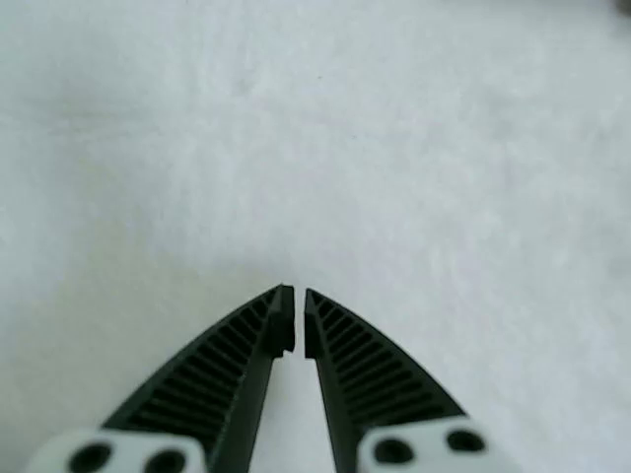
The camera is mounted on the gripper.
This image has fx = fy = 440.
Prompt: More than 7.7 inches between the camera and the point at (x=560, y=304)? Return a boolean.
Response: false

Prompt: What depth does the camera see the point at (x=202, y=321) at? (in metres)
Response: 0.160 metres

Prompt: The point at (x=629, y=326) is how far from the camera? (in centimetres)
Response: 14.5 centimetres

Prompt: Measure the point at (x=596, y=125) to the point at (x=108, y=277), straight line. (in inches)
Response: 7.3 inches

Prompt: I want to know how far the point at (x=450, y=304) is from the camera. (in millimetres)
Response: 152 millimetres

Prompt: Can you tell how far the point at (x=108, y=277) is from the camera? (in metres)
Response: 0.167 metres

